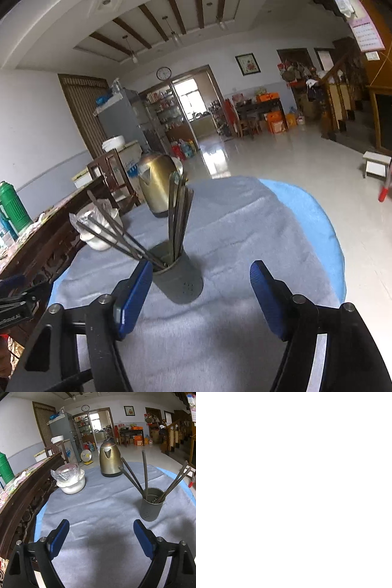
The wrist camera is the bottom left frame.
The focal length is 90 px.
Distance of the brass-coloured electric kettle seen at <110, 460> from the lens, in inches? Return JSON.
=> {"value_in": 20.6}
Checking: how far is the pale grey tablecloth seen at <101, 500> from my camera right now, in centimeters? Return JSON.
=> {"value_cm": 43.7}
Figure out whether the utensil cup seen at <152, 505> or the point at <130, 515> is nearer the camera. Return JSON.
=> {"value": "utensil cup seen at <152, 505>"}
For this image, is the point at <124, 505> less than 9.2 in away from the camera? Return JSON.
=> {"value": false}
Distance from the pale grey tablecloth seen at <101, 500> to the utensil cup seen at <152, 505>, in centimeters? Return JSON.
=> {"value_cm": 24.9}
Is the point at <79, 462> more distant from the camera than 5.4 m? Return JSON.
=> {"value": false}
